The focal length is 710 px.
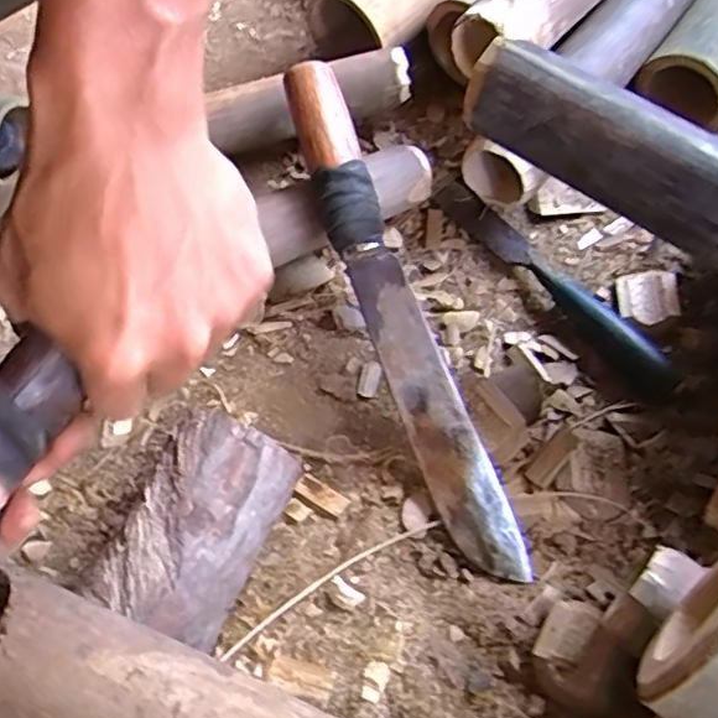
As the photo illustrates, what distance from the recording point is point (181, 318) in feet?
0.820

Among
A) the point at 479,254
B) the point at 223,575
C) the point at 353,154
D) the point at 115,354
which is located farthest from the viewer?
the point at 479,254

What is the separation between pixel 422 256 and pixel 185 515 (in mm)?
254

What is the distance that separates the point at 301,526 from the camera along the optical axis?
41.1 centimetres

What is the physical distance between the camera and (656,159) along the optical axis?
356 mm

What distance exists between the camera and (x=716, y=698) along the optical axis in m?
0.242

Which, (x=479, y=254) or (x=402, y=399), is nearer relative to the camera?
(x=402, y=399)

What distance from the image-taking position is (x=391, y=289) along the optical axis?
17.35 inches

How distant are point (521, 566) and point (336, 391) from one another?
15.5cm

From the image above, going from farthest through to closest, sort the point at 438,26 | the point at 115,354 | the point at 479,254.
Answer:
1. the point at 438,26
2. the point at 479,254
3. the point at 115,354

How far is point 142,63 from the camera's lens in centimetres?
22.5

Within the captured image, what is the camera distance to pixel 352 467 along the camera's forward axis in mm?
430

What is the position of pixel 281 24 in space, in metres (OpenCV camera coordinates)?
(-0.071, -0.306, 0.648)

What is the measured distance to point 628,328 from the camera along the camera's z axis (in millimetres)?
470

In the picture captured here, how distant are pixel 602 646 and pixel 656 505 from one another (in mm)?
93

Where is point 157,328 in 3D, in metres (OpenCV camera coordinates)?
(-0.068, -0.010, 0.244)

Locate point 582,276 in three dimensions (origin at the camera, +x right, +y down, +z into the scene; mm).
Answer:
(163, -60, 516)

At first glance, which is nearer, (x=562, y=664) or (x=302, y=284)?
(x=562, y=664)

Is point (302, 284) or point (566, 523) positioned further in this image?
point (302, 284)

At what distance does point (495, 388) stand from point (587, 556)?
111 mm

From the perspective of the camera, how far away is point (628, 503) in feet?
1.347

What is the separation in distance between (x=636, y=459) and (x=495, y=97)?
0.230 m

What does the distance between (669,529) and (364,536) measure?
17.4 cm
